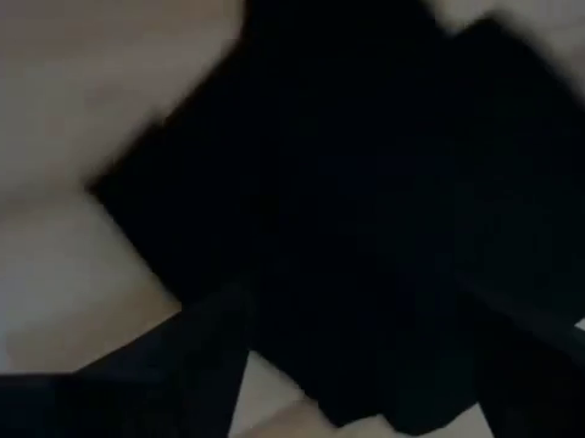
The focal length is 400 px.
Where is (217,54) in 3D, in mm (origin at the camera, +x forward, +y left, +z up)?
(210, 39, 87)

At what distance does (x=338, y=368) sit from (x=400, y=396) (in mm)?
48

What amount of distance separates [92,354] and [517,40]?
34.0cm

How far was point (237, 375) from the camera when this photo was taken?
89mm

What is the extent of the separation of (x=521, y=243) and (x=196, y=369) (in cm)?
27.7

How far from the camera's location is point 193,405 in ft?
0.218

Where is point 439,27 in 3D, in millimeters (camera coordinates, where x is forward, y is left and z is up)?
(259, -99, 130)

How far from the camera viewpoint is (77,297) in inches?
7.29

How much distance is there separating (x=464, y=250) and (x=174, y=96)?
20.2cm

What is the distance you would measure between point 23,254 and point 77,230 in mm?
23

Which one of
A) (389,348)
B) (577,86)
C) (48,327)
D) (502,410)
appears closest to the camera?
(502,410)

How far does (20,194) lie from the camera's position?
18.0cm

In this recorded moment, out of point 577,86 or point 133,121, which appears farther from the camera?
point 577,86

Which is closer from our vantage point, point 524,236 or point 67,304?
point 67,304

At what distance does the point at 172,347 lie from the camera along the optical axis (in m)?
0.066

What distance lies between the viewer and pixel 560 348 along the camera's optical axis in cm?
6.2

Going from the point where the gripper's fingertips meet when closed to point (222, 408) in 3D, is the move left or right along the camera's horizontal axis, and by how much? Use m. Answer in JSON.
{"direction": "left", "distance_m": 0.032}

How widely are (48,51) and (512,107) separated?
0.287 metres

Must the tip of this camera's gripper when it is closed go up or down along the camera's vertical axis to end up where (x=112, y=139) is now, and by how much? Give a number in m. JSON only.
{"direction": "up", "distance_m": 0.058}

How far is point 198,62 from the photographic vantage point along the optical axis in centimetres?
20.7

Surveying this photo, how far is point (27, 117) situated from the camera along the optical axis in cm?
18.2

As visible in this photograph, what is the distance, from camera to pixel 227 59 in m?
0.212

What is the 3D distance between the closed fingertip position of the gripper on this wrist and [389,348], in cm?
14.5

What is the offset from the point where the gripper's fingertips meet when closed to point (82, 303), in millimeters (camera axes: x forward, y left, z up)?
(77, 114, -19)

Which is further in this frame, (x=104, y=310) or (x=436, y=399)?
(x=436, y=399)

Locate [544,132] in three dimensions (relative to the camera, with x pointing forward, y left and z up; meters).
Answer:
(0.287, -0.193, 0.067)

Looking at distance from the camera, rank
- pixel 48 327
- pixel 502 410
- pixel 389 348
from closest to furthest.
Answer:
pixel 502 410 → pixel 48 327 → pixel 389 348
